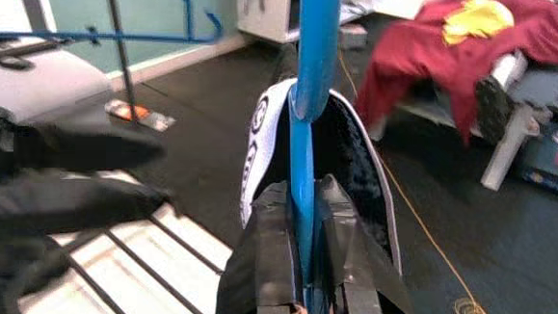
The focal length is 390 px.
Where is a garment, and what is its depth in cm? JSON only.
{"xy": [482, 17], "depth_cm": 122.5}
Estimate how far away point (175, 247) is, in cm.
110.6
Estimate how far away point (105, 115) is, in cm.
129.5
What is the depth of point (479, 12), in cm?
123.0
